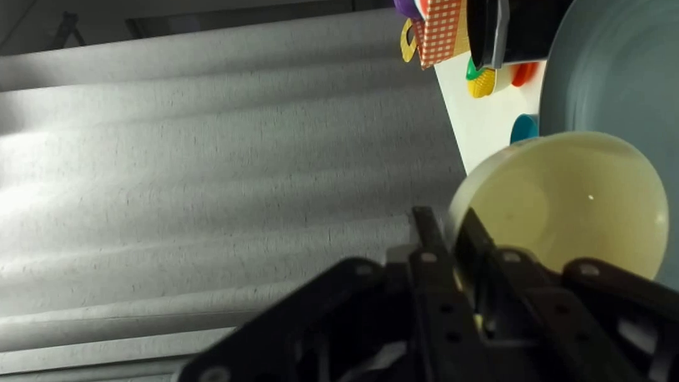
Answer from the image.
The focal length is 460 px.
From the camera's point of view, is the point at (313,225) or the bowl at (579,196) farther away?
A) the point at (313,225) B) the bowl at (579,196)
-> A
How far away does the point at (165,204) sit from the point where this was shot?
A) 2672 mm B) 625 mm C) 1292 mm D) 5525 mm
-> C
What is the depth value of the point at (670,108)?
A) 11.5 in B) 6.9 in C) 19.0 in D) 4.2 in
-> A
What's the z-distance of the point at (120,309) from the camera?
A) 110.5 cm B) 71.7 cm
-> A
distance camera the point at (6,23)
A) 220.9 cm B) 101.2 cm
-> A
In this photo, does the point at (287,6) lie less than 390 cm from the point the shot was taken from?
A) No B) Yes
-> B
